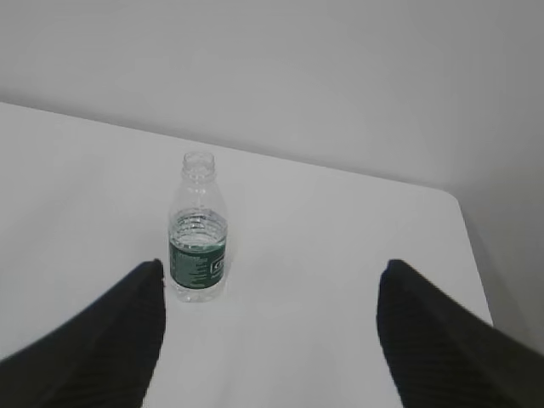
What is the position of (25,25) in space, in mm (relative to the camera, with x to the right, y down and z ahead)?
(-379, -250, 641)

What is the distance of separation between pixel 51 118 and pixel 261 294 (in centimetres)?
49.5

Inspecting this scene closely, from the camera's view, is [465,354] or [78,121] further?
[78,121]

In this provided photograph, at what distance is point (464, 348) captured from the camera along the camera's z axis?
0.076 metres

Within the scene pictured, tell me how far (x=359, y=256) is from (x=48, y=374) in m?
0.514

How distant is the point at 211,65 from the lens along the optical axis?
642mm

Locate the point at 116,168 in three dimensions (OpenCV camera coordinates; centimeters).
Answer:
(-23.8, -3.1, 63.4)

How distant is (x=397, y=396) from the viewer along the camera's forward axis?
40.7 cm

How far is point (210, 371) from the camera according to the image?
1.338 ft

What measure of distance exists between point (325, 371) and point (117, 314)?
37.8 centimetres

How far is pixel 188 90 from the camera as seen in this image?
2.229 feet

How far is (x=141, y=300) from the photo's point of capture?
9.9 centimetres

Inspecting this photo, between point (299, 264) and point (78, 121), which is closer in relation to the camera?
point (299, 264)

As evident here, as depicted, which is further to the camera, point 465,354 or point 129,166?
point 129,166

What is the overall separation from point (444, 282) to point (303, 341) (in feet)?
0.696

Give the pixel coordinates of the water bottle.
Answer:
[198,232]

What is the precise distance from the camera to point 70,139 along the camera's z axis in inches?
26.62

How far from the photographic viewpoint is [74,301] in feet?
1.481
